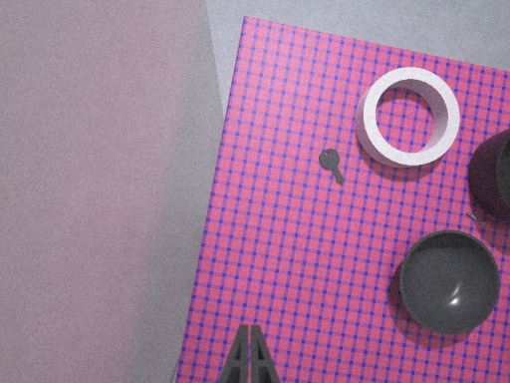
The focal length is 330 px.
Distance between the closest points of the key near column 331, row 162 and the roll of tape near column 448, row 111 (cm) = 2.8
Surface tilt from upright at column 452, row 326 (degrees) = 28
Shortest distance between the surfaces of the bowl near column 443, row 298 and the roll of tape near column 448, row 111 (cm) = 6.8
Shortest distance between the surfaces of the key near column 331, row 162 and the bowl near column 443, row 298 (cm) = 9.0
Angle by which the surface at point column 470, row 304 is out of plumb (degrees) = 38
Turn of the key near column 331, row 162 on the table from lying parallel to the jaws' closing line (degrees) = 63
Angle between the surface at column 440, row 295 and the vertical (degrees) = 88
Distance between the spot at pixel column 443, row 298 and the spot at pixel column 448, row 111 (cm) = 19.5
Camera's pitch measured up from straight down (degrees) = 4
